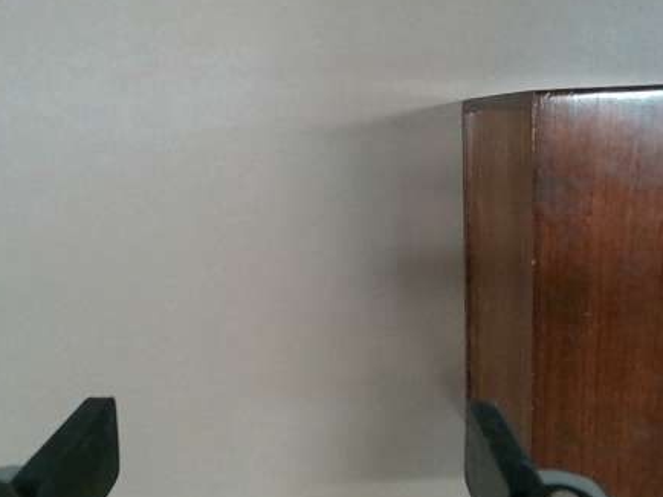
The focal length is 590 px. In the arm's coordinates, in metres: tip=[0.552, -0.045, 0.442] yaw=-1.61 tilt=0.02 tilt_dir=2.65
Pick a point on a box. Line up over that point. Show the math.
Box: at (660, 326)
Going straight down, the gripper lands at: (323, 221)
Error right in the image ~ 0.234 m
Error up in the image ~ -0.050 m
Image right, in the arm's axes = (cos(yaw), sin(yaw)) = (cos(-1.61), sin(-1.61)) = (-0.039, -0.999)
Image up, in the arm's axes = (-sin(yaw), cos(yaw)) = (0.999, -0.039)
Move = error right * image right + error up * image up = 0.234 * (-0.039, -0.999) + (-0.050) * (0.999, -0.039) = (-0.059, -0.232) m
Target = tip + move = (0.552, -0.045) + (-0.059, -0.232) = (0.493, -0.277) m
Distance to move = sqrt((-0.059)**2 + (-0.232)**2) = 0.239 m
Already lined up (within 0.02 m)? 0.239 >= 0.02, so no
